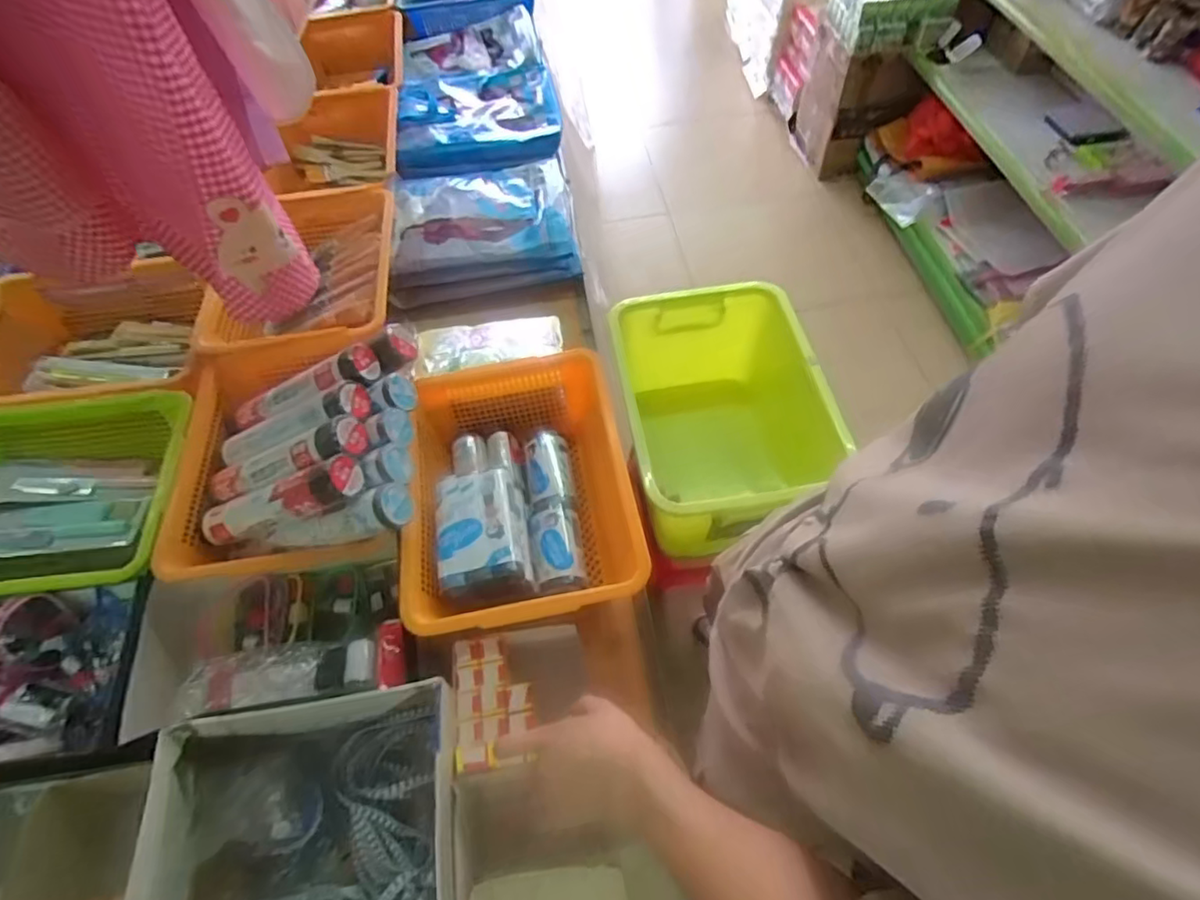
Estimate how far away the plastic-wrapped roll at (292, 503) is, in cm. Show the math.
Edge pixels: (202, 536), (362, 472)
True size ≈ 20.6 cm
Size in the image = √((362 - 202)² + (536 - 472)²) = 172 px
Focal length ≈ 610 px
Distance = focal length × true size / size in the image = 610 × 20.6 / 172 = 73.1 cm
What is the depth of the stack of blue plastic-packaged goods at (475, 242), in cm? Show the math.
Edge pixels: (394, 247), (574, 220)
True size ≈ 33.3 cm
Size in the image = √((574 - 394)² + (247 - 220)²) = 182 px
Distance = focal length × true size / size in the image = 610 × 33.3 / 182 = 111.6 cm
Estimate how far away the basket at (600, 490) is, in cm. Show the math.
Edge pixels: (524, 360), (524, 625)
True size ≈ 35.2 cm
Size in the image = 625 - 360 = 265 px
Distance = focal length × true size / size in the image = 610 × 35.2 / 265 = 81.0 cm
